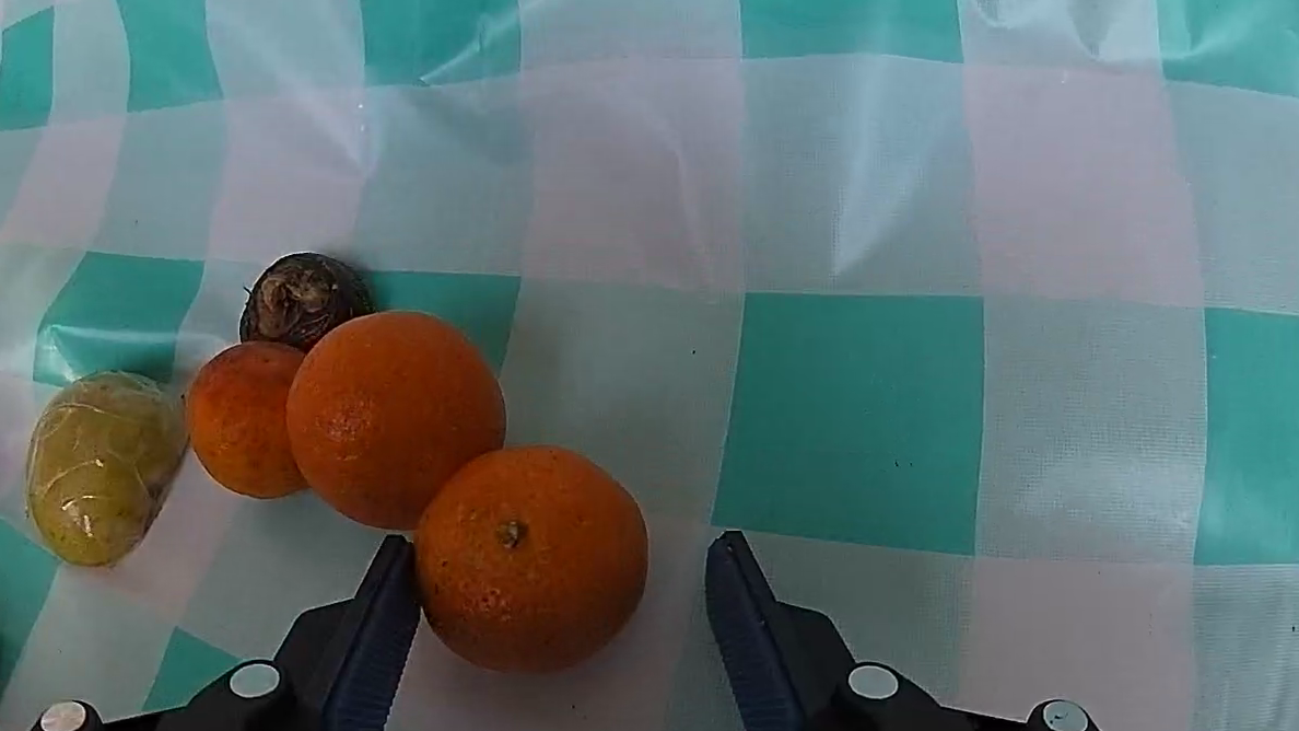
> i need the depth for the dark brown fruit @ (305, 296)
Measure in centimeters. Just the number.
16.5
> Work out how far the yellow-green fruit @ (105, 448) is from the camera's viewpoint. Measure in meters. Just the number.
0.149
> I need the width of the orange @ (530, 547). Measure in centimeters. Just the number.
3.9
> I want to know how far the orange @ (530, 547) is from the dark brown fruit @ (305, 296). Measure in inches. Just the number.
4.0
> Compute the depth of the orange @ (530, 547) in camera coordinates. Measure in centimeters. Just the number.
10.2
